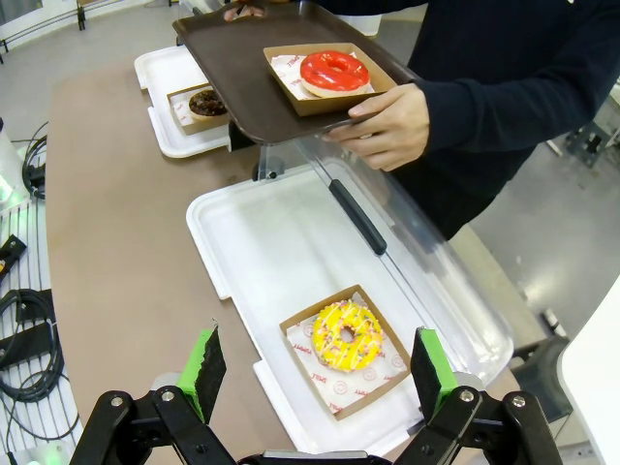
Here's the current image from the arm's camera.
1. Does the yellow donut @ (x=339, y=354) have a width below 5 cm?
no
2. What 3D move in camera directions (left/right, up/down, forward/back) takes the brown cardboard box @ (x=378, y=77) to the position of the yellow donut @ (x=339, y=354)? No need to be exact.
left by 6 cm, down by 37 cm and back by 1 cm
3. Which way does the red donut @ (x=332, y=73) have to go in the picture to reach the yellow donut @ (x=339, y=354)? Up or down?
down
